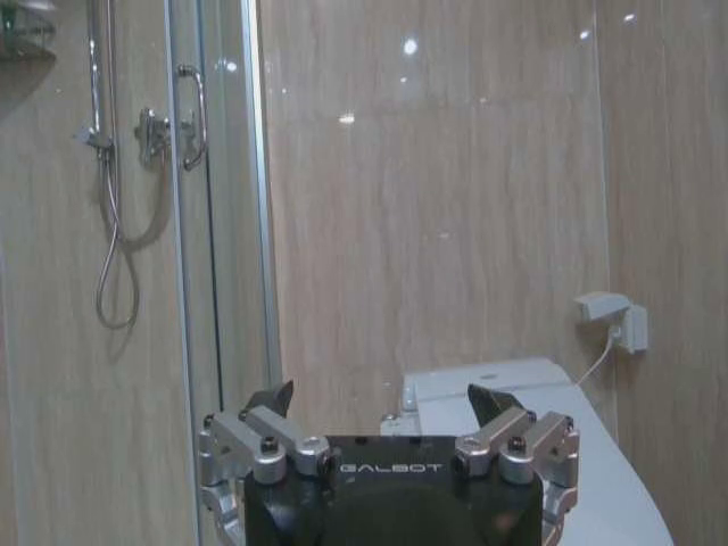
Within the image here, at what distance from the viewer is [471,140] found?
97.8 centimetres

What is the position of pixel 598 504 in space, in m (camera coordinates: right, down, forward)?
(0.318, 0.234, 0.499)

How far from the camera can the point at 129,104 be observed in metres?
0.903

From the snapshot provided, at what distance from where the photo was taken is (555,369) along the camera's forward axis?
0.746m

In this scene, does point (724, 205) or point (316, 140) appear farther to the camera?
point (316, 140)

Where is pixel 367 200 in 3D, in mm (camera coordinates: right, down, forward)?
(-4, -158, 978)

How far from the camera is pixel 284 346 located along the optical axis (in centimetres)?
95.8

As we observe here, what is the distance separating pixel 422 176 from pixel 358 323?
340mm

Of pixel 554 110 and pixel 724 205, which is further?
pixel 554 110

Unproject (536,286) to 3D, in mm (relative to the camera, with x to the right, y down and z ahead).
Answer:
(442, 13, 962)

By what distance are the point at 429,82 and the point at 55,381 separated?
1.125m

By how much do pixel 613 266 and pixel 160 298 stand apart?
1.181 meters

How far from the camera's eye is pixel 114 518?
90.9 centimetres

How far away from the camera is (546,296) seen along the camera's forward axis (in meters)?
0.961

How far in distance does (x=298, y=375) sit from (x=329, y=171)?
0.417 meters

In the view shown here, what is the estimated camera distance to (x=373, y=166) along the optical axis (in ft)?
3.217

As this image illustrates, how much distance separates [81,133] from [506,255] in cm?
103.7

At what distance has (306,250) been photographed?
3.175ft

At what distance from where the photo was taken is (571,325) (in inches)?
37.67

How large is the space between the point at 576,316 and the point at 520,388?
36.3 cm
